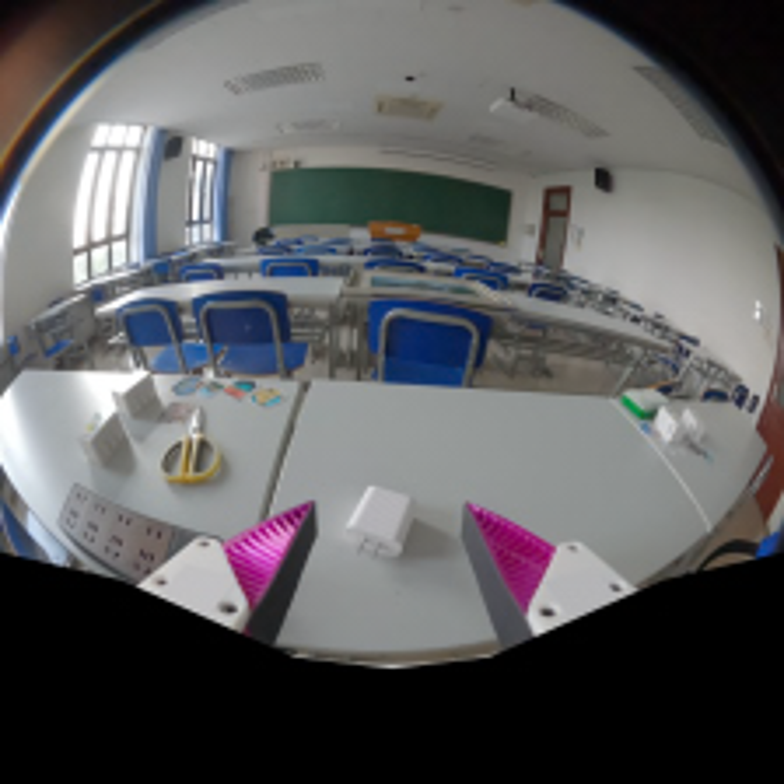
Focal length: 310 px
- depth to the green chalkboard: 609 centimeters.
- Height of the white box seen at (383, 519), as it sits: 3 centimeters.
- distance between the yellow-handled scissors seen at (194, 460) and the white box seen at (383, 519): 22 centimeters.
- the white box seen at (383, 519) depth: 24 centimeters.
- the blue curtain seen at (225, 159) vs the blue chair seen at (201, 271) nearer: The blue chair.
